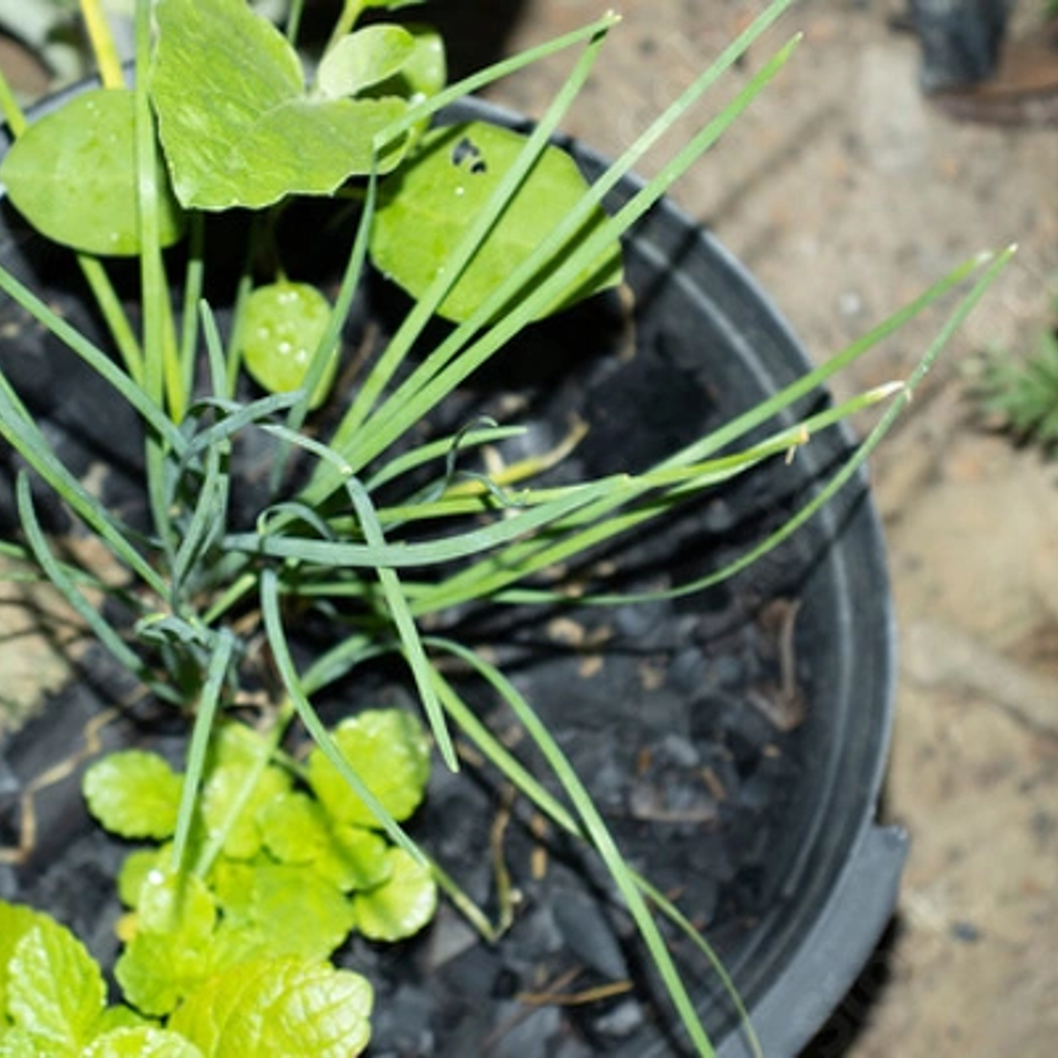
From this photo, how wide is the clump of green leaves at [263, 855]? Give it in cm. 7.3
What's the depth of the clump of green leaves at [263, 855] in this frame? Give it in cm. 54.4
Hey, how wide's the serrated green leaf at [456, 204]? Give it in cm. 5.3
